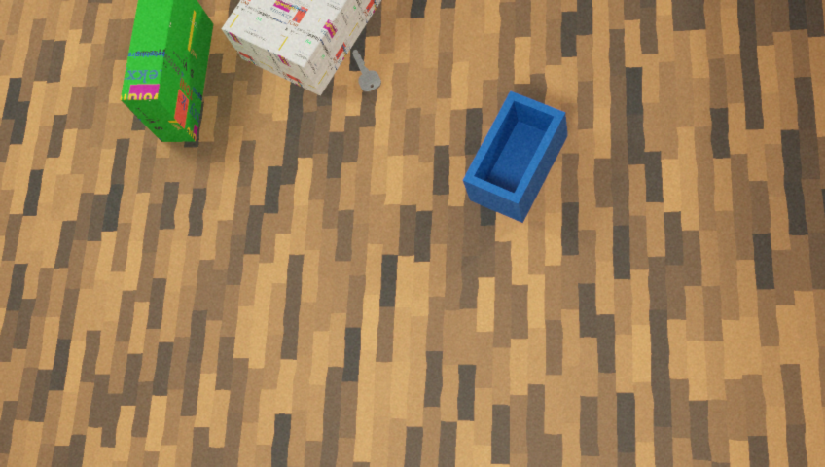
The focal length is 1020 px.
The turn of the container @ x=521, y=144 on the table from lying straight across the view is 62 deg.
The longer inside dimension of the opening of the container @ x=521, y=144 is 8.7 cm.
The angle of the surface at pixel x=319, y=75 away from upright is 0 deg.
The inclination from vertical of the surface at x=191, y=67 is 0 deg.
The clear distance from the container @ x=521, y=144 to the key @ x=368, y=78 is 14.7 cm.
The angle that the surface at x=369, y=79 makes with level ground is 0 deg.
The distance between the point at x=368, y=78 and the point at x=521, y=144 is 18.6 cm.
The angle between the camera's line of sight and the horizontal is 68 deg.
